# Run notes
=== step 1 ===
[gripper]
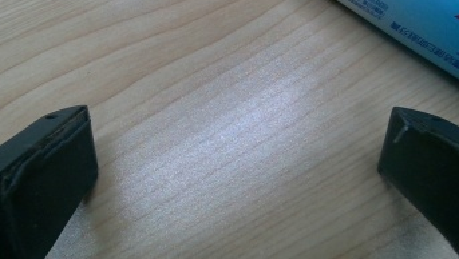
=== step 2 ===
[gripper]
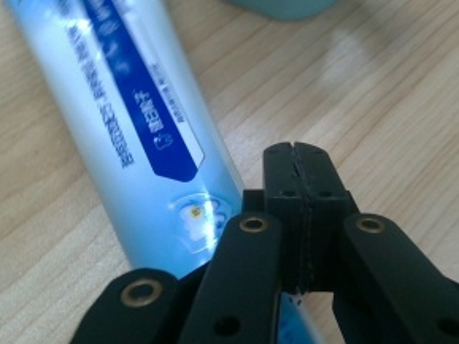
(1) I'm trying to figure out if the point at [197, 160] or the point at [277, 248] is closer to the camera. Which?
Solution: The point at [277, 248]
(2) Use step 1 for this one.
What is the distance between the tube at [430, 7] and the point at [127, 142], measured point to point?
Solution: 112 millimetres
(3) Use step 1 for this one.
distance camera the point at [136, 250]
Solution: 88 millimetres
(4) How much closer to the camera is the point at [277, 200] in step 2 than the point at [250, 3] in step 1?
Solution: 44 millimetres
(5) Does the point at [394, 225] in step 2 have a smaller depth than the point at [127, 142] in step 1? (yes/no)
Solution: Yes
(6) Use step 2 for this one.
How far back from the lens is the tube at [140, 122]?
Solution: 104 millimetres
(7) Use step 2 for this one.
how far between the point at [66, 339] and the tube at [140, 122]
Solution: 72 millimetres
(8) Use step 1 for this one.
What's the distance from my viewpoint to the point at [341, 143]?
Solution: 104 millimetres
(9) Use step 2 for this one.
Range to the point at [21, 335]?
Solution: 114 millimetres
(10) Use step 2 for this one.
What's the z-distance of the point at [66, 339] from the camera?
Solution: 113 millimetres
